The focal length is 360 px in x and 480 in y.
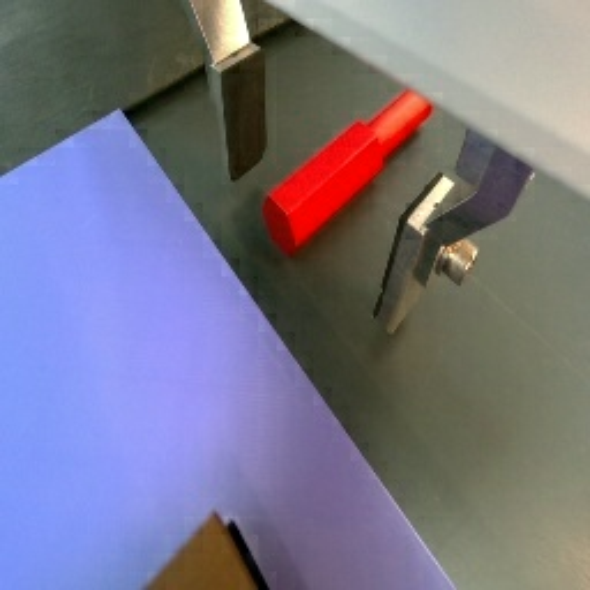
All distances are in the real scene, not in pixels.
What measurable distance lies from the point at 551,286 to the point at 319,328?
9.7cm

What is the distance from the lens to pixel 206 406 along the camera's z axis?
7.0 centimetres

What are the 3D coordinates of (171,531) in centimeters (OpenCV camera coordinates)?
(-2.0, 3.0, 6.1)

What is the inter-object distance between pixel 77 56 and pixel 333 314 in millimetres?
162

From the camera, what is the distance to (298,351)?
13.6 cm

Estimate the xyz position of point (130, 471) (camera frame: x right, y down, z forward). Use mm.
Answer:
(-29, 24, 65)

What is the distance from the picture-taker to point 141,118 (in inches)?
7.98

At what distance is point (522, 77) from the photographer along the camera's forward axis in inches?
2.19

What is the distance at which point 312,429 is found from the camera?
0.068 m

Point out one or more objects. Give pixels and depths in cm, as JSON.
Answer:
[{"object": "board", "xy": [139, 392], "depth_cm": 7.2}]

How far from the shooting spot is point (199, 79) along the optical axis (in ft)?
0.716

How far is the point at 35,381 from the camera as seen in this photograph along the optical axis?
0.073 metres

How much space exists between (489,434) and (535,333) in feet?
0.131

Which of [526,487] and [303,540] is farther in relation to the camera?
[526,487]

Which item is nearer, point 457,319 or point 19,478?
point 19,478

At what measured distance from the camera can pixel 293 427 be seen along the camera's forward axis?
0.068 meters

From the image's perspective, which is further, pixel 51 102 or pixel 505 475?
pixel 51 102

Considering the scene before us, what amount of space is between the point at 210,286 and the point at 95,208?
0.039m
